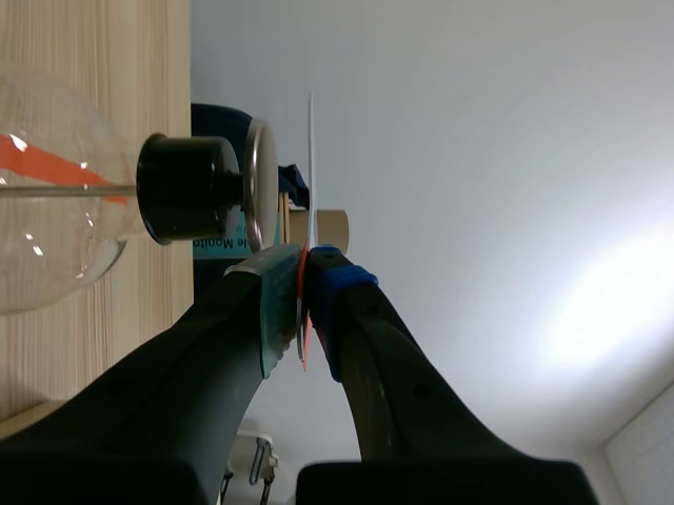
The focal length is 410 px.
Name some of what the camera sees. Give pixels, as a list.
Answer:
- white round paddle (310,167)

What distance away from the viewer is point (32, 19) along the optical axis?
245 mm

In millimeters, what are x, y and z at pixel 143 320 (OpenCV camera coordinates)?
(-183, 65, 376)

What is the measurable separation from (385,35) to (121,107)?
679 millimetres

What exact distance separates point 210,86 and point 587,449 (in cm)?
252.9

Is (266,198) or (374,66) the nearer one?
(266,198)

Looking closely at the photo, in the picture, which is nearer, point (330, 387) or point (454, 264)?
point (454, 264)

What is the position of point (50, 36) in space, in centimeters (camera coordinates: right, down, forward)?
(-18.7, -13.7, 25.9)

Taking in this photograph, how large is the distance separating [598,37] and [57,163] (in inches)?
42.46

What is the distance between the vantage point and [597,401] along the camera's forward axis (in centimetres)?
185.2

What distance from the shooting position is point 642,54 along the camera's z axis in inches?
35.52

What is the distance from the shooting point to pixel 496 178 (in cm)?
108.5

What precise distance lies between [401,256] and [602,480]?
1.863 m

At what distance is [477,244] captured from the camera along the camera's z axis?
1.226m

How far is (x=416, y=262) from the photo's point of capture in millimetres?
1276

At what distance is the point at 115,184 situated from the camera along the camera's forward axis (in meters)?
0.134

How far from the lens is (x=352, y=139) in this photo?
101.1 centimetres

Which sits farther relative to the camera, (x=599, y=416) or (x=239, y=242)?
(x=599, y=416)
